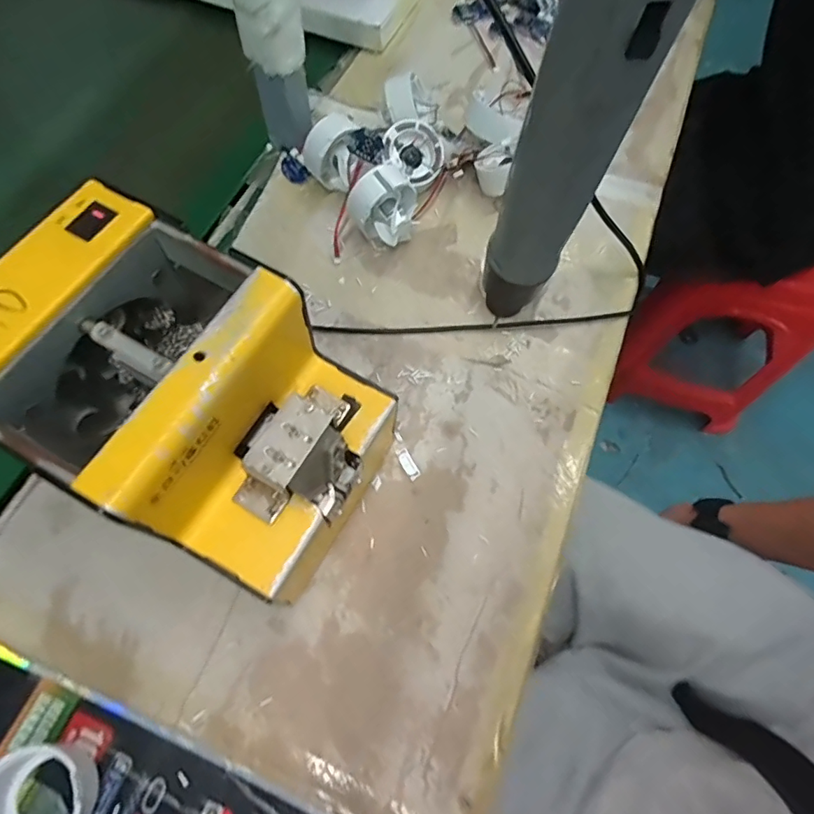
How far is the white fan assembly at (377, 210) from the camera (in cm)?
40.5
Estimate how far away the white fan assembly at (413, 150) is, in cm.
43.3
